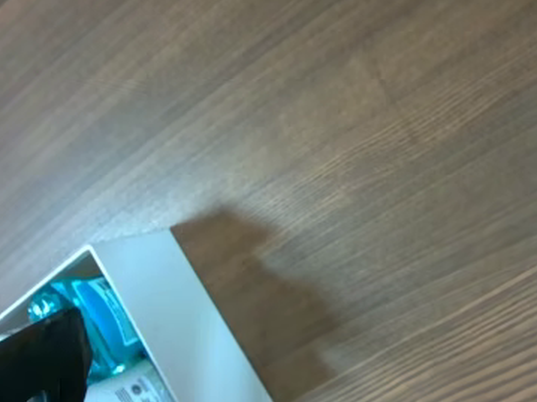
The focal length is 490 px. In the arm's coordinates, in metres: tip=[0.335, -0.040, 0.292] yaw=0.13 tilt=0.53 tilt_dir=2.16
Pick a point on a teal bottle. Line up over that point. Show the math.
Teal bottle: at (117, 350)
Where the gripper would land: (431, 213)
Offset right in the image ≈ -0.214 m
Offset up in the image ≈ -0.096 m
Image right, in the arm's axes = (cos(yaw), sin(yaw)) = (cos(0.13), sin(0.13)) = (0.992, 0.130)
Image up, in the arm's axes = (-sin(yaw), cos(yaw)) = (-0.130, 0.992)
Move = offset right × image right + offset up × image up = -0.214 × (0.992, 0.130) + (-0.096) × (-0.130, 0.992) = (-0.200, -0.123) m
New position = tip + move = (0.335, -0.040) + (-0.200, -0.123) = (0.135, -0.163) m
Length of the move = √((-0.200)² + (-0.123)²) = 0.235 m
Lined up already (within 0.02 m)? 0.235 ≥ 0.02, so no
